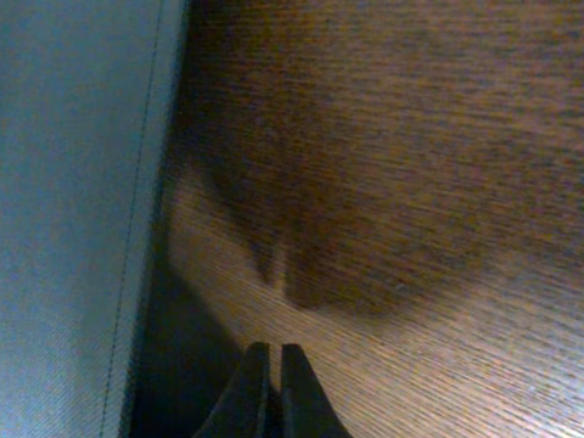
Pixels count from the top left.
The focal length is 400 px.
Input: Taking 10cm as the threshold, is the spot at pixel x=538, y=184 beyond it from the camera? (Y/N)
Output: N
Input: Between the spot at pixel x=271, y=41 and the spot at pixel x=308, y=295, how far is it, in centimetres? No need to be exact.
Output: The direct distance between the spot at pixel x=308, y=295 and the spot at pixel x=271, y=41 works out to 6cm.
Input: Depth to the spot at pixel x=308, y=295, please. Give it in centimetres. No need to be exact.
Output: Along the camera's viewing axis, the spot at pixel x=308, y=295 is 11cm out.
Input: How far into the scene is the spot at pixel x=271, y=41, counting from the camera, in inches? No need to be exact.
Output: In this image, the depth of the spot at pixel x=271, y=41 is roughly 3in.
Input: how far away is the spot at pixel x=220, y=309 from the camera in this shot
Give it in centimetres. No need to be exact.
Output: Relative to the camera, the spot at pixel x=220, y=309 sits at a depth of 14cm.
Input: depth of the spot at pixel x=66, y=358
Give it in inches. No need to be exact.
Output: From the lens, the spot at pixel x=66, y=358 is about 4in away.
